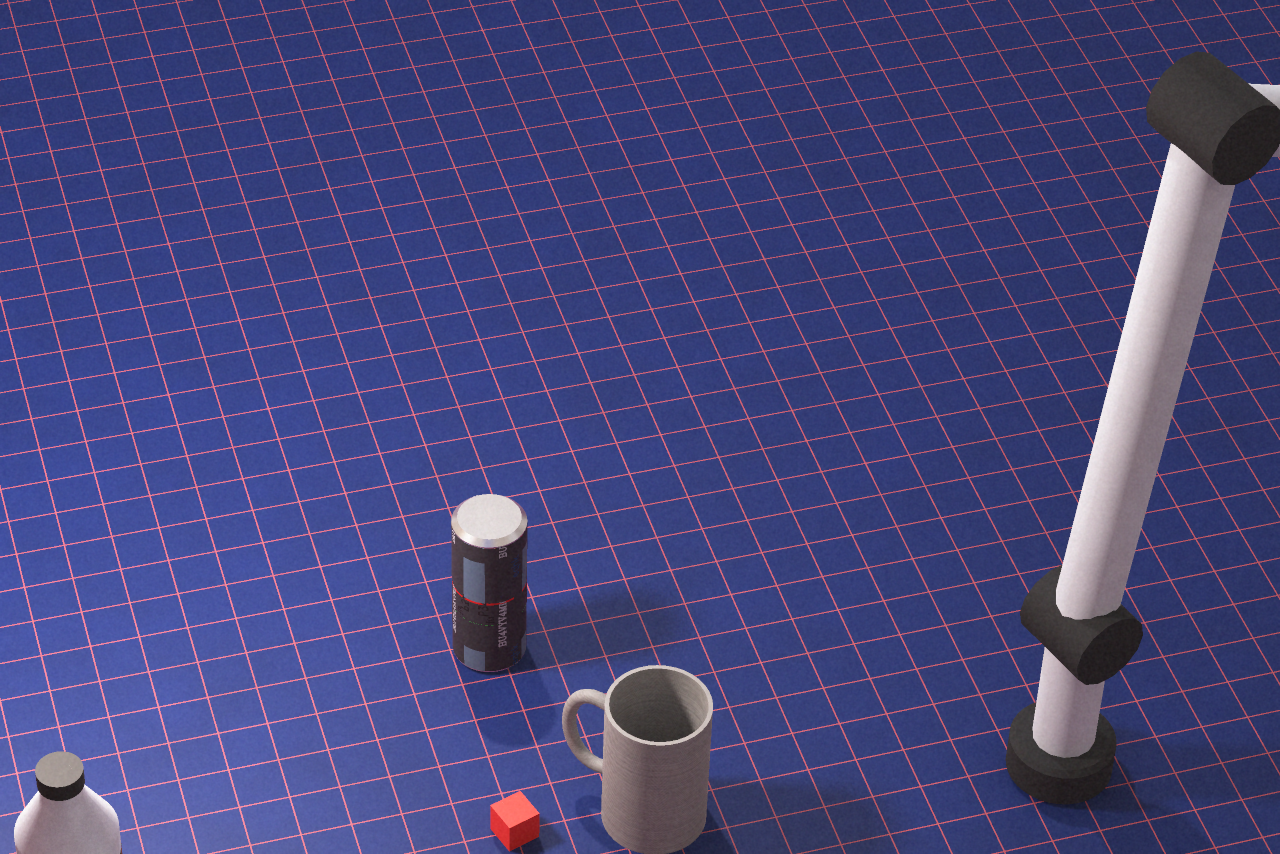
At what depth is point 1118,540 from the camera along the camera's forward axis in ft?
7.792

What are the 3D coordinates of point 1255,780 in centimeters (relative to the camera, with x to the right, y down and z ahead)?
(43.2, 24.8, 254.7)

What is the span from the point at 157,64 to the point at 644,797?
0.966 m

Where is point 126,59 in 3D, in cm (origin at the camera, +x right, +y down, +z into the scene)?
(-44.1, -31.5, 311.4)

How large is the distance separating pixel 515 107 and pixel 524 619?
2.107 feet

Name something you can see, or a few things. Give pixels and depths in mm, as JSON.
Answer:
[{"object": "block", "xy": [514, 821], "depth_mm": 2468}]

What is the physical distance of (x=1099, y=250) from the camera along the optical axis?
2964 millimetres

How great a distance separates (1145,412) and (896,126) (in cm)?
81.6

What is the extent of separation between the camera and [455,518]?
252.7 cm

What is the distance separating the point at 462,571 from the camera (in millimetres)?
2537

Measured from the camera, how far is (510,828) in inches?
97.04

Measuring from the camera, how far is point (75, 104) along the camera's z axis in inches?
120.75

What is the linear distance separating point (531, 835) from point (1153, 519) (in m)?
0.566

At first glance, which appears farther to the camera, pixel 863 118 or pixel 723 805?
pixel 863 118

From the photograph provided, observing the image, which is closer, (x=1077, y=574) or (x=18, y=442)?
(x=1077, y=574)

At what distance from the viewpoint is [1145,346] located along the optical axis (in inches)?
89.54

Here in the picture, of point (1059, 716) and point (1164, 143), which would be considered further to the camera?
point (1164, 143)

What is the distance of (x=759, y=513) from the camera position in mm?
2729
